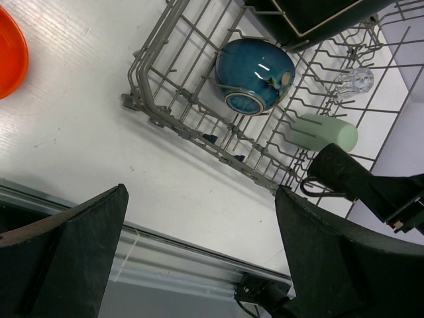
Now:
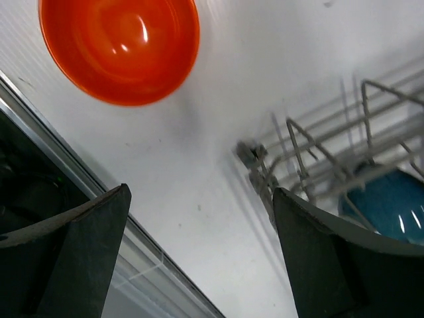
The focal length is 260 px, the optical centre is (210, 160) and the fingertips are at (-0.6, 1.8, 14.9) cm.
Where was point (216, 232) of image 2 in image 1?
[161, 181]
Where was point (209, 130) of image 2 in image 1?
[91, 100]
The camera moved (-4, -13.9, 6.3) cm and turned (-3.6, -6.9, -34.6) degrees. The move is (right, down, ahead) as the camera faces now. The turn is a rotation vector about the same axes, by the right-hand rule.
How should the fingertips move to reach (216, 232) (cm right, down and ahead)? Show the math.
In image 1: (161, 181)
Lens distortion: small
Without the rotation = (161, 181) rotated by (3.6, 6.9, 34.6) degrees = (193, 143)
Shift in y = 143 - 232 = -89 px
Pixels from centre = 143 - 160 = -17 px
Depth = (focal length × move down - pixels from centre × move ahead) / shift = (260 × (-13.9) - (-17) × 6.3) / (-89) = (-3614 - (-107.1)) / (-89) = -3506.9 / (-89) = 39.4 cm
Right of the camera = (x - centre x) × depth / focal length = (216 - 210) × 39.4 / 260 = 0.9 cm
Down from the camera = (y - centre y) × depth / focal length = (232 - 160) × 39.4 / 260 = 10.9 cm
From the fingertips = (right, down, depth) - fingertips = (0.9, 10.9, 39.4) - (-0.6, 1.8, 14.9) = (1.5, 9.1, 24.5) cm
Between the fingers? no
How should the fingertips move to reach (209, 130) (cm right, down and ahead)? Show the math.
In image 1: (91, 100)
Lens distortion: small
Without the rotation = (91, 100) rotated by (3.6, 6.9, 34.6) degrees = (181, 38)
Shift in y = 38 - 130 = -92 px
Pixels from centre = 38 - 160 = -122 px
Depth = (focal length × move down - pixels from centre × move ahead) / shift = (260 × (-13.9) - (-122) × 6.3) / (-92) = (-3614 - (-768.6)) / (-92) = -2845.4 / (-92) = 30.9 cm
Right of the camera = (x - centre x) × depth / focal length = (209 - 210) × 30.9 / 260 = -0.1 cm
Down from the camera = (y - centre y) × depth / focal length = (130 - 160) × 30.9 / 260 = -3.6 cm
From the fingertips = (right, down, depth) - fingertips = (-0.1, -3.6, 30.9) - (-0.6, 1.8, 14.9) = (0.5, -5.4, 16.0) cm
Between the fingers? no
